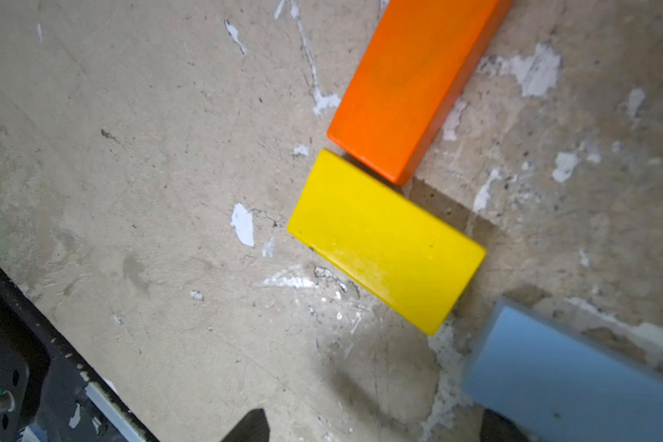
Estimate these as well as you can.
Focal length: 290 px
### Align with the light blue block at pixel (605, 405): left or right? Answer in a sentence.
The light blue block at pixel (605, 405) lies to the gripper's right.

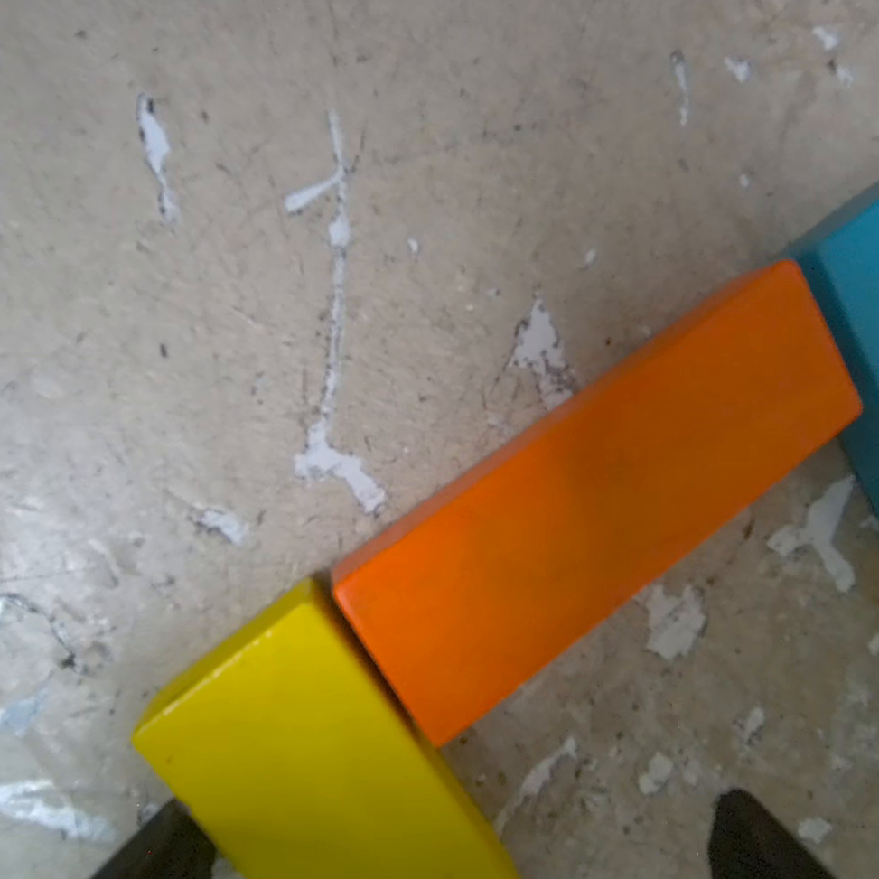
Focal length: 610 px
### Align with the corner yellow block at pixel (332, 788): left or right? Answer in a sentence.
The corner yellow block at pixel (332, 788) lies to the gripper's left.

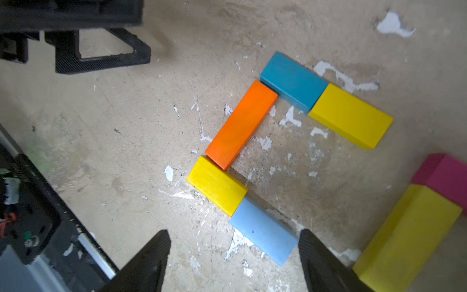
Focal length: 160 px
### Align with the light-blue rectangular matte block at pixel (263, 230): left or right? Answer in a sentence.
The light-blue rectangular matte block at pixel (263, 230) lies to the gripper's right.

